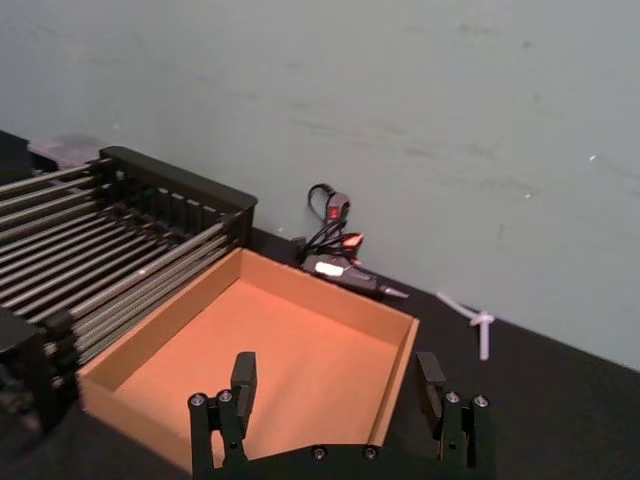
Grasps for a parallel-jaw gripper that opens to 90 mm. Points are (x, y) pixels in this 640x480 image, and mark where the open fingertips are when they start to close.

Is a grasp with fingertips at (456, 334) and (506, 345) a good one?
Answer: Yes

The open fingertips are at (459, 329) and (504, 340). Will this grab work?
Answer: Yes

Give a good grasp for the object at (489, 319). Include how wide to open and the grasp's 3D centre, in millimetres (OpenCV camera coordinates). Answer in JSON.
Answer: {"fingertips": [[468, 335], [499, 339]], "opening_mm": 35, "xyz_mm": [172, 98, 418]}

